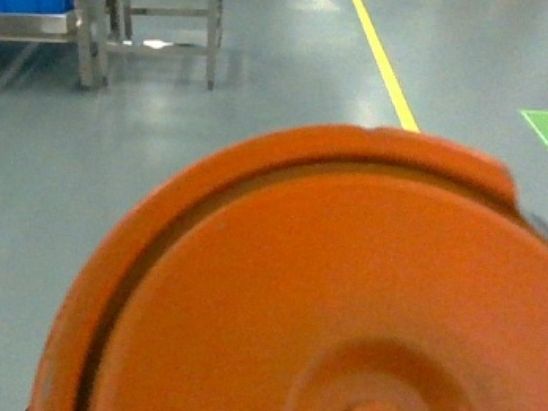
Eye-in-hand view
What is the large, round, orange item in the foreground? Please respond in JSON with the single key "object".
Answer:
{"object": "round orange lid or disc-shaped cover"}
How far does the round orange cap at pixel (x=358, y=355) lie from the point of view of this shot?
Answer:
82 mm
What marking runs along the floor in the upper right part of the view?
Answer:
A straight yellow line
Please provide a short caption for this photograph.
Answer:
Close view inside an industrial workspace
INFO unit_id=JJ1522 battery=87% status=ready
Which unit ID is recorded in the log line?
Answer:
JJ1522
